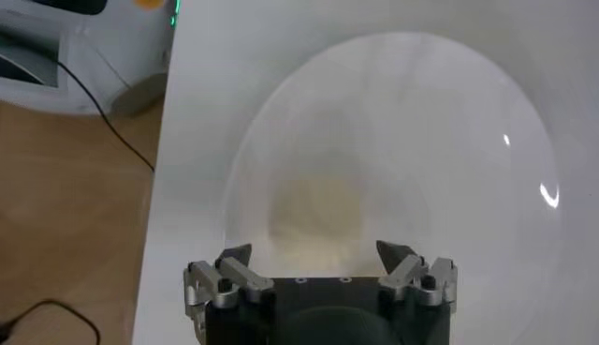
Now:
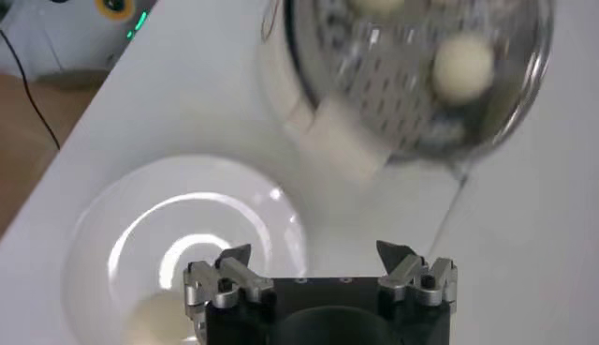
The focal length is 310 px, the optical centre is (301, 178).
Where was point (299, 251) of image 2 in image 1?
[535, 147]
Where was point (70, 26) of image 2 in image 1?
[117, 34]
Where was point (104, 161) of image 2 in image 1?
[225, 107]
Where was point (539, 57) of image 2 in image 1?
out of view
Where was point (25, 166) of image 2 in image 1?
[135, 200]
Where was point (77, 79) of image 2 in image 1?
[143, 95]
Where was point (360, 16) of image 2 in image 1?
out of view
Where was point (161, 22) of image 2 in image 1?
out of view
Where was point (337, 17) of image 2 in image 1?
out of view
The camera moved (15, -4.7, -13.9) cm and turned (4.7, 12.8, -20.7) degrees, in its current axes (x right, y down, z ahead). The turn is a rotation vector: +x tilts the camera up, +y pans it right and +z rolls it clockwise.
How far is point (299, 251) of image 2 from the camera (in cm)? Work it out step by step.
In image 1: (535, 147)
Lens distortion: small
Corrected for the turn = (535, 147) rotated by (-4.7, -12.8, 20.7) degrees = (435, 237)
Parallax in x = 435 - 299 = 136 px
Pixels from centre = 435 - 301 = 134 px
Depth = (focal length * move right - pixels from centre * move ahead) / parallax = (310 * 15 - 134 * (-13.9)) / 136 = (4650 - (-1862.6)) / 136 = 6512.6 / 136 = 47.9 cm
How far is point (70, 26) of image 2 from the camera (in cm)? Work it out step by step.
In image 1: (117, 34)
Lens distortion: small
Corrected for the turn = (117, 34) rotated by (-4.7, -12.8, 20.7) degrees = (91, -29)
Parallax in y = -29 - 26 = -55 px
Pixels from centre = -29 - 178 = -207 px
Depth = (focal length * move down - pixels from centre * move ahead) / parallax = (310 * (-4.7) - (-207) * (-13.9)) / (-55) = (-1457 - 2877.3) / (-55) = -4334.3 / (-55) = 78.8 cm
